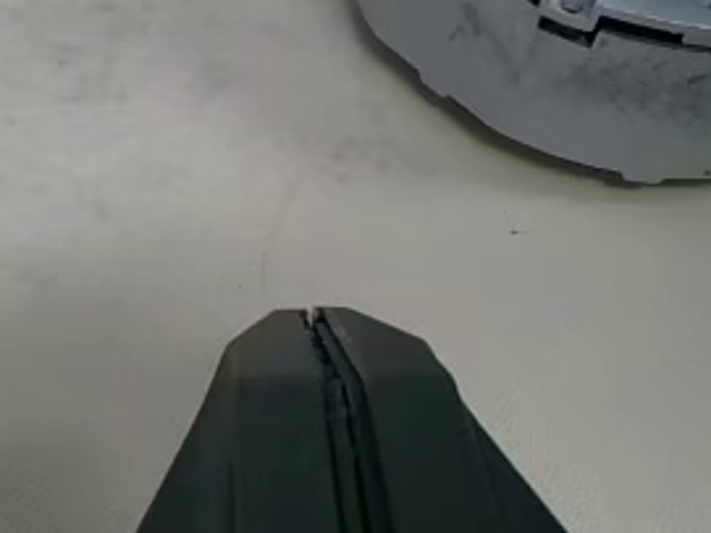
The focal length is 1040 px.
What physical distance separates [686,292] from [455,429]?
94 mm

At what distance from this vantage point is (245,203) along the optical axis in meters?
0.155

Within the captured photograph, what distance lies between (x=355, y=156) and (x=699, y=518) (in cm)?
7.1

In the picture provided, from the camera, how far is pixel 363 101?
0.567 ft

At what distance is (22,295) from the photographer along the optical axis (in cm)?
13.8

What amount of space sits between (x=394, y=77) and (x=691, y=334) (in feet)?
0.207

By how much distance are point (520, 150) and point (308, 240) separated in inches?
1.57

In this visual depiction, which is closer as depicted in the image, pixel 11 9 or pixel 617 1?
pixel 617 1

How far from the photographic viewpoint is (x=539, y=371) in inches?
5.68

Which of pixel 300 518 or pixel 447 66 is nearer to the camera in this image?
pixel 300 518

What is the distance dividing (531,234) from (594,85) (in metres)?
0.024

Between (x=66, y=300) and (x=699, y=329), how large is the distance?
0.089 metres

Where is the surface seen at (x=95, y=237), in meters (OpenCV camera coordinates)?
(-0.038, -0.004, 0.147)

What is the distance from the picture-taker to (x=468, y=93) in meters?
0.165

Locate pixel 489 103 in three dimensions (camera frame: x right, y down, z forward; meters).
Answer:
(0.020, -0.025, 0.164)

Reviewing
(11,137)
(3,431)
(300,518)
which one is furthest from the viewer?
(11,137)

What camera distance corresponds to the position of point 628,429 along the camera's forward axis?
0.461 ft

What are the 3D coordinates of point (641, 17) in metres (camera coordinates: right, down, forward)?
(0.037, -0.032, 0.139)

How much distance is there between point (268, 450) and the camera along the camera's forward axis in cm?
6.9

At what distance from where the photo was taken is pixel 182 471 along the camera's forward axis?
7.3 centimetres

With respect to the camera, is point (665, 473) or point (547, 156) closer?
point (665, 473)

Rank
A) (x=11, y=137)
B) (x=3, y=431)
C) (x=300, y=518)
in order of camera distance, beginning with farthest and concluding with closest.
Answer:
(x=11, y=137), (x=3, y=431), (x=300, y=518)

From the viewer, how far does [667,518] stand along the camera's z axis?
5.28 inches
